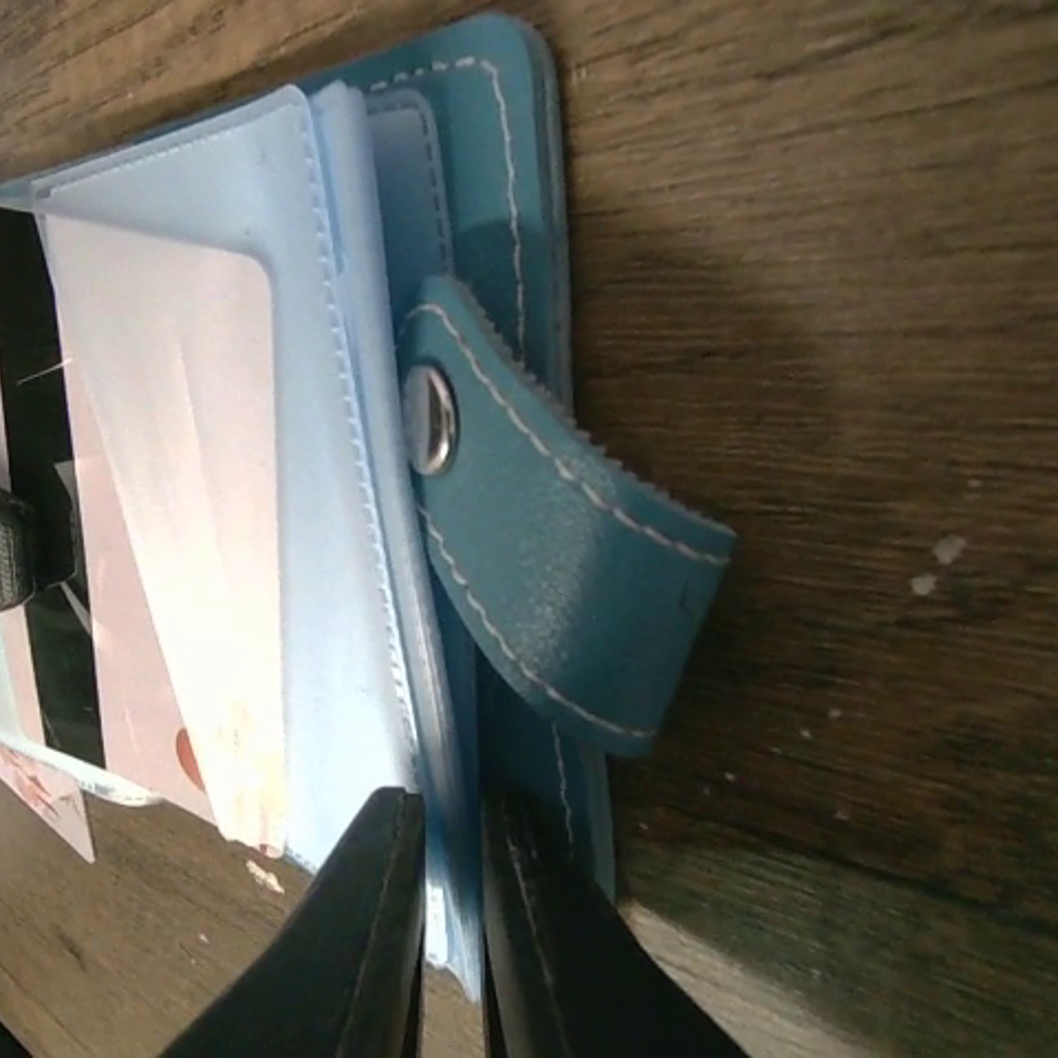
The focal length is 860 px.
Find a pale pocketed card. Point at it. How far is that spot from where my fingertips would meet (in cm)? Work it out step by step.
Where the fingertips would meet: at (455, 839), depth ~ 9.5 cm
Pale pocketed card: at (164, 318), depth ~ 9.7 cm
Ahead = object depth - fingertip depth = 9.7 - 9.5 = 0.2 cm
Right of the fingertips ~ -3.3 cm
Down from the fingertips ~ -5.8 cm
Total distance = sqrt(ahead**2 + right**2 + down**2) = sqrt(0.2**2 + (-3.3)**2 + (-5.8)**2) = 6.7 cm
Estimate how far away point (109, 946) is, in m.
0.21
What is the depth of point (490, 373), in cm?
7.0
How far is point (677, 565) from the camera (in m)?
0.07
